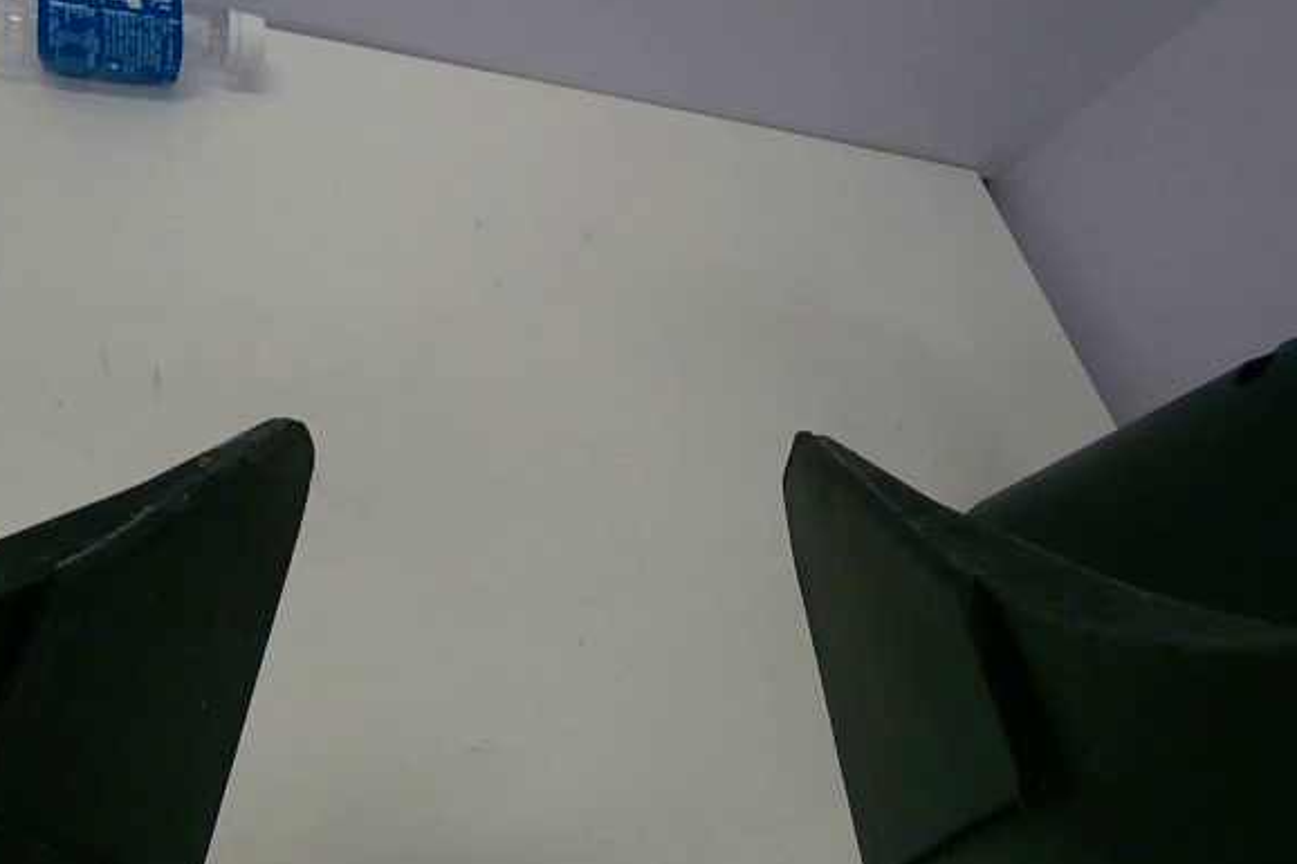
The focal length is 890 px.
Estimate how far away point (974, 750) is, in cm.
7.9
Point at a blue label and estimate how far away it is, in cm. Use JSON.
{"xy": [113, 14], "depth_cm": 46.0}
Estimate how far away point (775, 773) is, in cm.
47.0
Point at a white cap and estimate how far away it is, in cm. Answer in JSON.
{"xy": [247, 28], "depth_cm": 50.7}
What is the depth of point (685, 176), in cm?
70.4
